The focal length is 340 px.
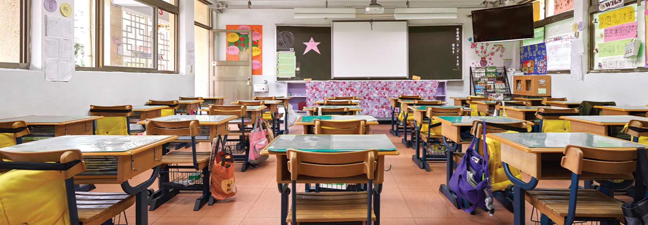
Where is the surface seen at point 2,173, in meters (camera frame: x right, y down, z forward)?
(-1.33, 0.25, 1.41)

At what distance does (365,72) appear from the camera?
9055 mm

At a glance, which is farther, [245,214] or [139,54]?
[139,54]

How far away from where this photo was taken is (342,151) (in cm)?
156

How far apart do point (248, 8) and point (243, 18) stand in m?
0.28

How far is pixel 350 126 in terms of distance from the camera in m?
2.68

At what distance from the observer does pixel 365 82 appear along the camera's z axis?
28.8ft

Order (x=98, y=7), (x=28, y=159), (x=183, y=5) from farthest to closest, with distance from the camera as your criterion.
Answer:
(x=183, y=5) → (x=98, y=7) → (x=28, y=159)

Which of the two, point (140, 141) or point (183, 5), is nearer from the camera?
point (140, 141)

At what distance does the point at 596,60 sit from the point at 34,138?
7702mm

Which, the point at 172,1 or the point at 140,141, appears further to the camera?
the point at 172,1

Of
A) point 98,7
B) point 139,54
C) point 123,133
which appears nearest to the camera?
point 123,133

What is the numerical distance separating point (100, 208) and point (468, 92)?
29.4ft

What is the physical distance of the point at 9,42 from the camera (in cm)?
348

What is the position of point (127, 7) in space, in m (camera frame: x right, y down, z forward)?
(-3.08, -1.64, 5.34)

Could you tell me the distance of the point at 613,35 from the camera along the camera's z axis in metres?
5.42

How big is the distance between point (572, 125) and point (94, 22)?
5.84 metres

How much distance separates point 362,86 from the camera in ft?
28.6

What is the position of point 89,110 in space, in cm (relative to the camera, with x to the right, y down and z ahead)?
(-263, -2, 383)

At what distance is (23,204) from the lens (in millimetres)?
1230

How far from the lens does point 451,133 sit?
2.82 metres

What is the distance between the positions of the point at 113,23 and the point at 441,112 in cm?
475

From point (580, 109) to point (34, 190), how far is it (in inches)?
210
